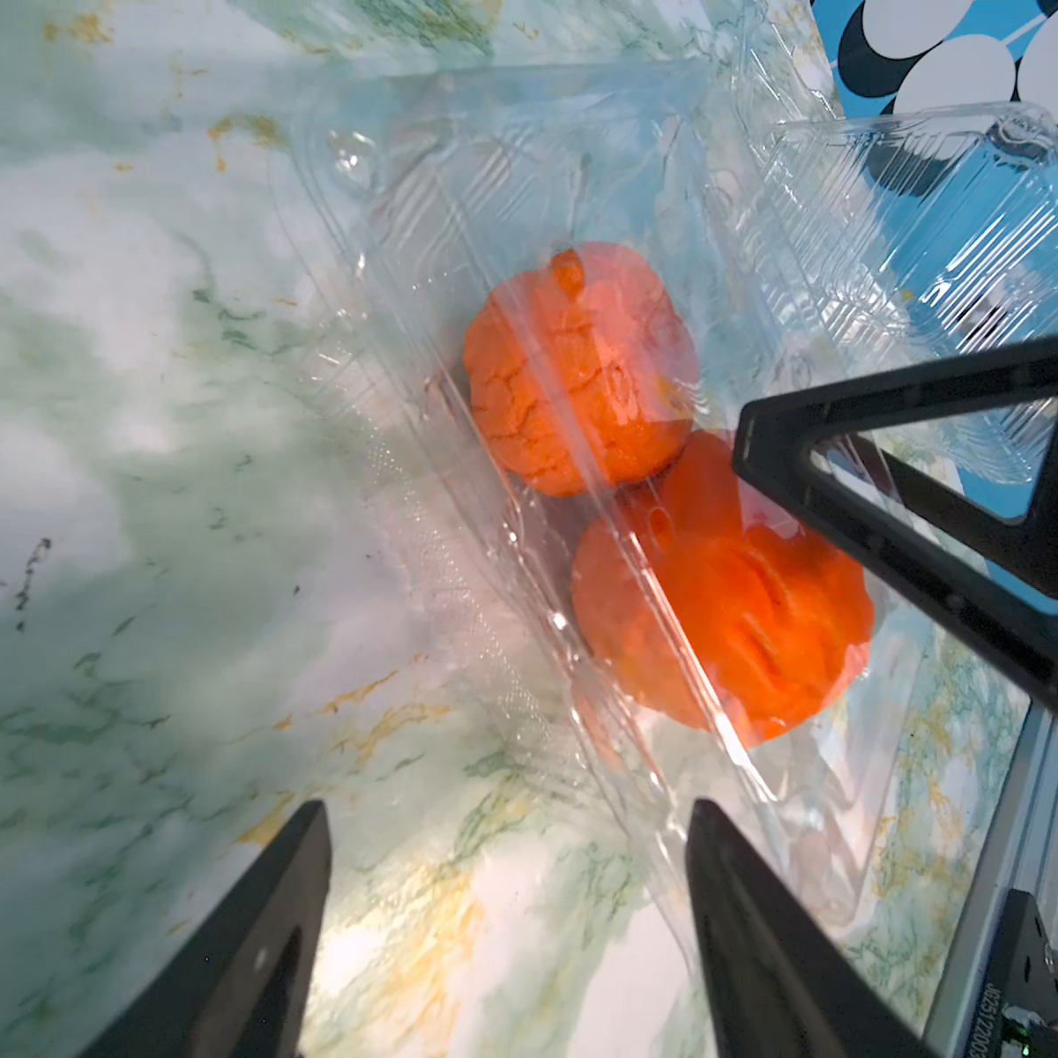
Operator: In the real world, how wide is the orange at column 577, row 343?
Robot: ~6.3 cm
